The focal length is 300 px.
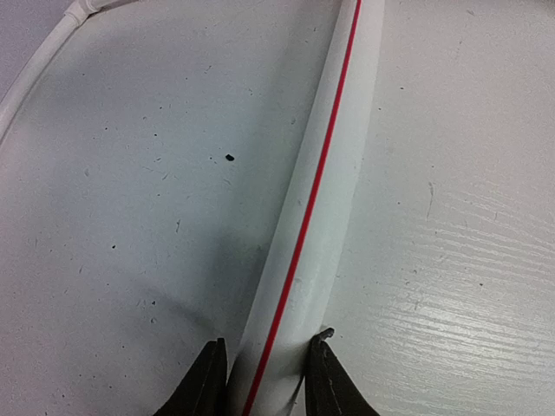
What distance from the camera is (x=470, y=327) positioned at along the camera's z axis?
89 mm

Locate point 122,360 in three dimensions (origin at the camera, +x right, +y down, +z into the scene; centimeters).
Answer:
(-7.2, 7.7, 11.8)

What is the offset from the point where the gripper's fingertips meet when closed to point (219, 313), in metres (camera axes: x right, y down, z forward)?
(-0.021, -0.006, 0.022)

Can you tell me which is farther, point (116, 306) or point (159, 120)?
point (159, 120)

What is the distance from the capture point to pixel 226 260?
0.403 ft

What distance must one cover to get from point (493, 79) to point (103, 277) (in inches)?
9.38

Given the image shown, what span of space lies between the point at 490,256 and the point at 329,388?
0.085 m

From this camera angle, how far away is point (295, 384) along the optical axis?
86 millimetres

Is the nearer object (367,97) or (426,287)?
(426,287)

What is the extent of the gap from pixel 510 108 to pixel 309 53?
0.116m

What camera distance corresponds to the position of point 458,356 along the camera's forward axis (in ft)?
0.284

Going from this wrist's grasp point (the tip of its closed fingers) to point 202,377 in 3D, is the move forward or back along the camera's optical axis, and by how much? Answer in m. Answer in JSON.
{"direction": "back", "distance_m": 0.026}

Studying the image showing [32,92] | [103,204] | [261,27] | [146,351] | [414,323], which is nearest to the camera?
[414,323]

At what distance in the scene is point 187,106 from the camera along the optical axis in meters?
0.162

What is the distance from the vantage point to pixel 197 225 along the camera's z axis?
5.21 inches

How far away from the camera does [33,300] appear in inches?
5.77

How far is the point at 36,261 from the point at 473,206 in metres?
0.255

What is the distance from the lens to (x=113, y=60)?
0.212 meters

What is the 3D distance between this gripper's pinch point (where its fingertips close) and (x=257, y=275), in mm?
33

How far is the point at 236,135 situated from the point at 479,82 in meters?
0.135

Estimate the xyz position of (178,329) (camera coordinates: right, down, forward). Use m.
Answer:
(-0.040, 0.056, 0.117)

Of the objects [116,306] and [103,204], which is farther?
[103,204]

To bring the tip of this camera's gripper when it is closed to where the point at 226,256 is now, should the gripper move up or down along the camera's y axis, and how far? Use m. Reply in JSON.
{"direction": "up", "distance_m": 0.029}

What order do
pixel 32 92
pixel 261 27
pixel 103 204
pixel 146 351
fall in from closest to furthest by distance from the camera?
pixel 146 351, pixel 103 204, pixel 261 27, pixel 32 92

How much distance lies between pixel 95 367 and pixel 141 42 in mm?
239

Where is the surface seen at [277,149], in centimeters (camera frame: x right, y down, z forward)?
(0.3, -2.5, 13.6)

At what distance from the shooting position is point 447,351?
0.291ft
